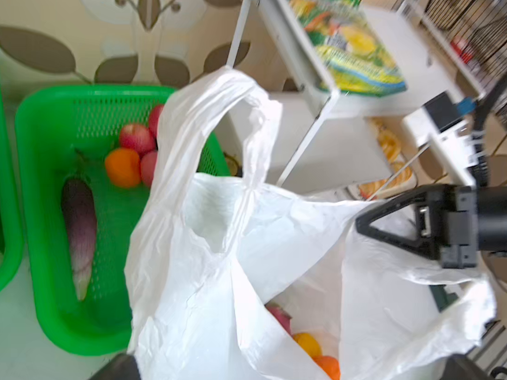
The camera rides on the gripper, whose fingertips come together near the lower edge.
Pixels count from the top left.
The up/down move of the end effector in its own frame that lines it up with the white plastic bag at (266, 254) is 0.097 meters down.
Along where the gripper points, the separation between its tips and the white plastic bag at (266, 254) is 0.188 meters.
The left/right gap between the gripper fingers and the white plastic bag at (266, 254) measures 0.022 meters left.
